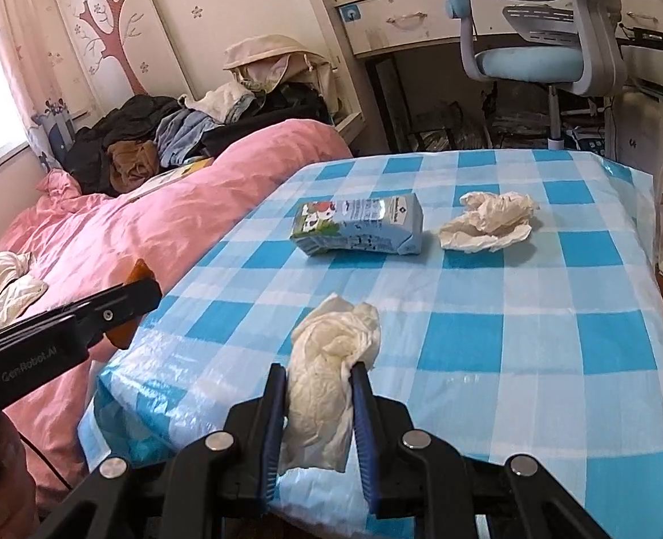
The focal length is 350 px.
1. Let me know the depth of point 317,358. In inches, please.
4.5in
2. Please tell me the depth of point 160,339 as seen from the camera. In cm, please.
32.7cm
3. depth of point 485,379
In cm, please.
19.4cm
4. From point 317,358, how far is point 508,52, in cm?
83.2cm
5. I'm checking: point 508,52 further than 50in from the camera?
nope
